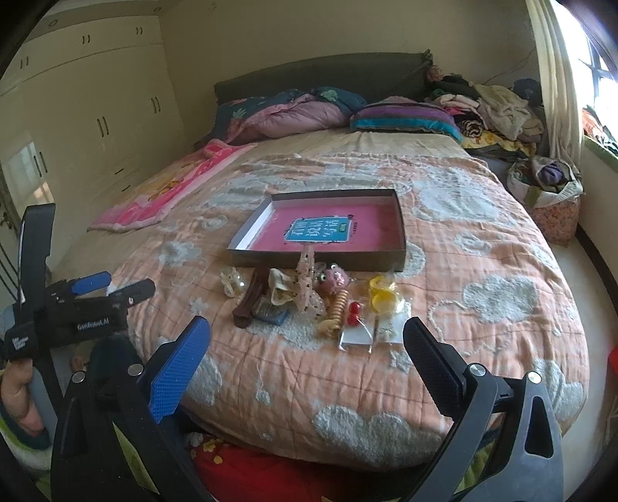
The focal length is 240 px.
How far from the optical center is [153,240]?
1.924 feet

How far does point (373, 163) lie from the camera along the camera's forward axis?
743mm

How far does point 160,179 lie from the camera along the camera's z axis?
3.937ft

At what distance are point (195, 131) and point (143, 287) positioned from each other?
308.6 centimetres

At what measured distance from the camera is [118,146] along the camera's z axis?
1.663m

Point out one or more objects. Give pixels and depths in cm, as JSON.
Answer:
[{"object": "bed", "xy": [483, 239], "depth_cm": 36.1}]

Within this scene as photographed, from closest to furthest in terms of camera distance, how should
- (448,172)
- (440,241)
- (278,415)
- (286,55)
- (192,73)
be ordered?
(278,415), (440,241), (448,172), (286,55), (192,73)

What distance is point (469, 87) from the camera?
1187mm

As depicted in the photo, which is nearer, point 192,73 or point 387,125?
point 387,125

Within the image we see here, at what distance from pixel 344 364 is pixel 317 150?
931mm

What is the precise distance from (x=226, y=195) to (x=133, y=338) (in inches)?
20.30

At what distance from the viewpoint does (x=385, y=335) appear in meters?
0.263

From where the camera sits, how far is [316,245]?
1.416 feet

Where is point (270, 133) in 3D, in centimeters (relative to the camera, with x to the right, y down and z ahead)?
(-23.2, -76.6, 136.8)

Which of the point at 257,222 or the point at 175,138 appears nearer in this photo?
the point at 257,222

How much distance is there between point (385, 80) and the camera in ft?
5.117

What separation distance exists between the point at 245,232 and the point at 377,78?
6.482 ft

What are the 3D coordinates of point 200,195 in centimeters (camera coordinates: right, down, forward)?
(-39.1, -20.8, 78.9)
